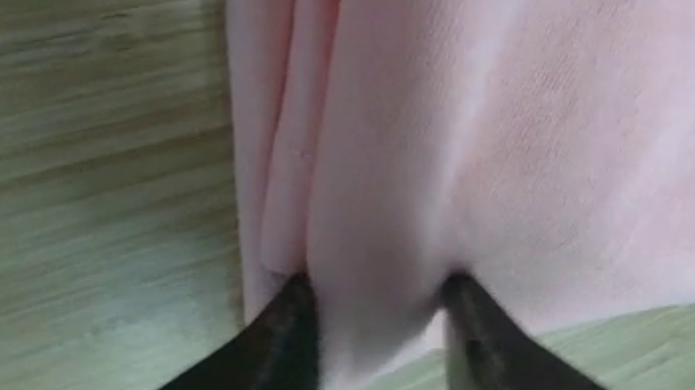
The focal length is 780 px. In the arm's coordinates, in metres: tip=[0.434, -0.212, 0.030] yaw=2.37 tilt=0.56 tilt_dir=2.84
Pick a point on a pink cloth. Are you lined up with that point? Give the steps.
Pink cloth: at (630, 2)
Where the gripper would land: (386, 281)
Error right in the image: about 0.046 m
Error up in the image: about 0.049 m
Image right, in the arm's axes = (cos(yaw), sin(yaw)) = (cos(2.37), sin(2.37)) = (-0.717, 0.697)
Image up, in the arm's axes = (-sin(yaw), cos(yaw)) = (-0.697, -0.717)
Move = error right * image right + error up * image up = 0.046 * (-0.717, 0.697) + 0.049 * (-0.697, -0.717) = (-0.067, -0.003) m
Goal = tip + move = (0.434, -0.212) + (-0.067, -0.003) = (0.367, -0.215) m
Length of the move = sqrt((-0.067)^2 + (-0.003)^2) = 0.067 m
Lined up (within 0.02 m)? 0.067 >= 0.02, so no
